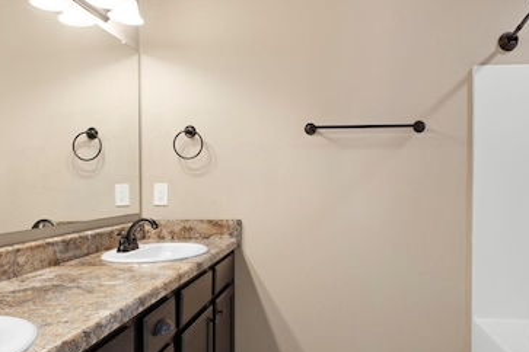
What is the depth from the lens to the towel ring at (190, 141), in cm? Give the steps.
Opposite edges: (188, 125), (188, 161)
Real span across the line of sight ≈ 20.5 cm
Apparent span = 161 - 125 = 36 px
Focal length ≈ 370 px
Depth = focal length · real span / apparent span = 370 · 20.5 / 36 = 210.7 cm
